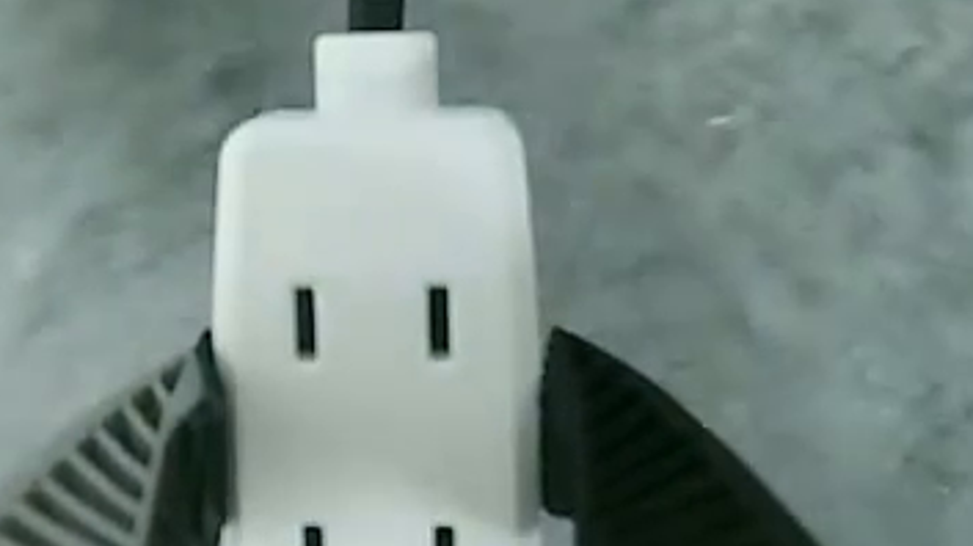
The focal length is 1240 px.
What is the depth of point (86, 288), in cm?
17.9
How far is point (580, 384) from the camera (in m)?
0.115
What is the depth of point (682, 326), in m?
0.165
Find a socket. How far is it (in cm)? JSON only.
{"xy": [381, 332], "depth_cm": 11.7}
